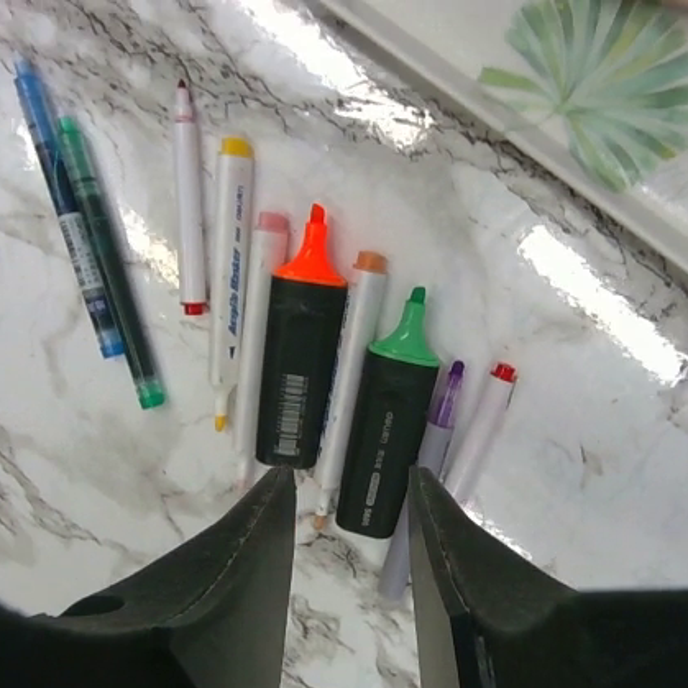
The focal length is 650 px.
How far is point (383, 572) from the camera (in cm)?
26.6
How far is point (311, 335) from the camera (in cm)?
23.8
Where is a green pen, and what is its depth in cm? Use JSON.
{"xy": [71, 143], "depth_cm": 24.5}
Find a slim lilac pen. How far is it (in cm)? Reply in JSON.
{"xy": [440, 417], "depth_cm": 24.5}
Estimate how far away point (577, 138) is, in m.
0.222
